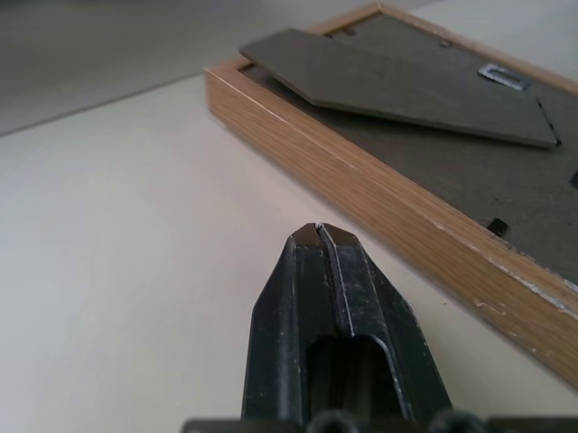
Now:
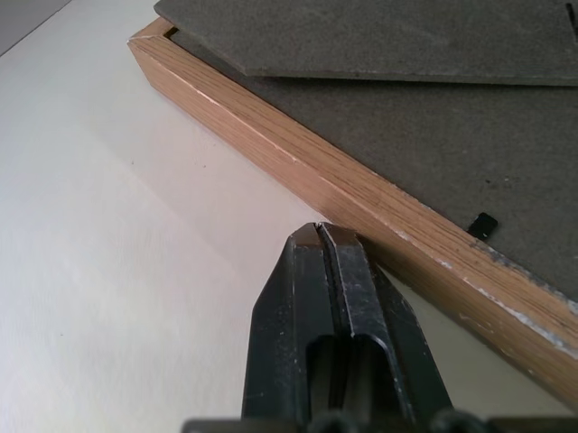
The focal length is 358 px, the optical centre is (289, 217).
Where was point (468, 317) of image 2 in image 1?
on the gripper
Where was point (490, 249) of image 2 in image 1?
moved
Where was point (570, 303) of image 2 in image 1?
moved
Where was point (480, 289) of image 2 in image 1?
moved
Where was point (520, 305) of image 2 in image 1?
moved
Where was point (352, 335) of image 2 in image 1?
on the gripper
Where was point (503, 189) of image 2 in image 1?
moved
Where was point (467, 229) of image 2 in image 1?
moved
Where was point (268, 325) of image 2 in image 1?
on the gripper
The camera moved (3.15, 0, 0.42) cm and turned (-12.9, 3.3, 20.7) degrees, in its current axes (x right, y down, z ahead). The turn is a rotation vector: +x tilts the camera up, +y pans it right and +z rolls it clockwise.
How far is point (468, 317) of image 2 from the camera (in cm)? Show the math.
Match in image 1: it moves with the camera, so can't triangulate
Estimated depth ≈ 8.4 cm
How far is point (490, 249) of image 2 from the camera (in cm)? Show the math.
Match in image 1: it moved, so can't triangulate
Estimated depth ≈ 7.7 cm
